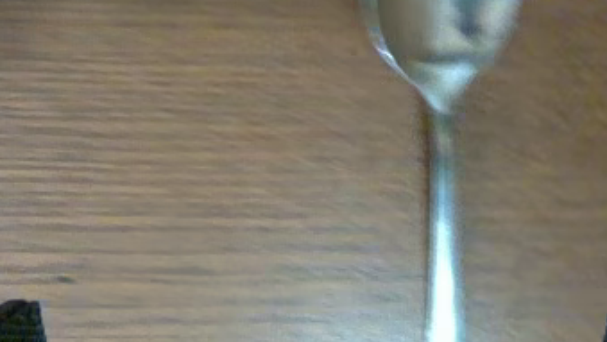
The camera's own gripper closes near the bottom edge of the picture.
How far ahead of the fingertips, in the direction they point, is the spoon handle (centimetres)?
6.2 centimetres
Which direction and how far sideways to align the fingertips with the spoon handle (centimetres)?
right: 3.6 centimetres
